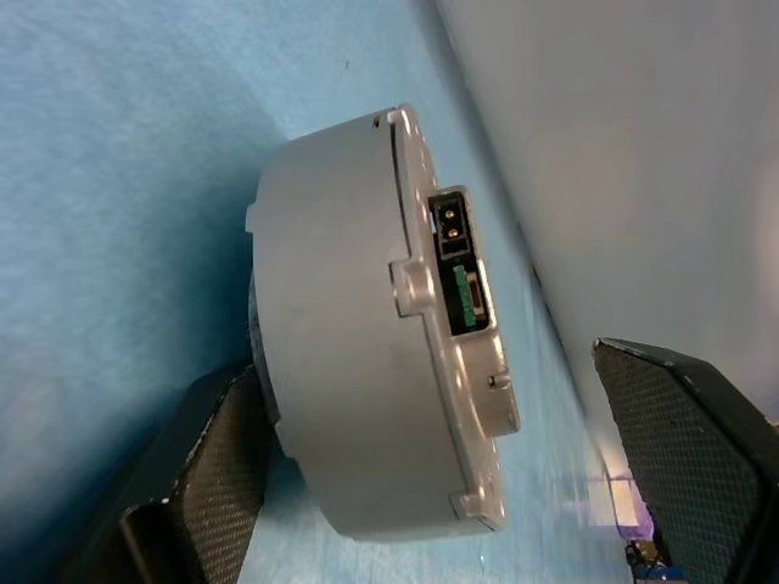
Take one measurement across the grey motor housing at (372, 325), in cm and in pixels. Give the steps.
Real span ~ 8.1 cm
Endpoints: (328, 129), (421, 537)
Span in pixels = sqrt((421 - 328)**2 + (537 - 129)**2) = 418 px
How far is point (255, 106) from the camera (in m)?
0.12
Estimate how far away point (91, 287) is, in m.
0.08
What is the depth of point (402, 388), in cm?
7.5
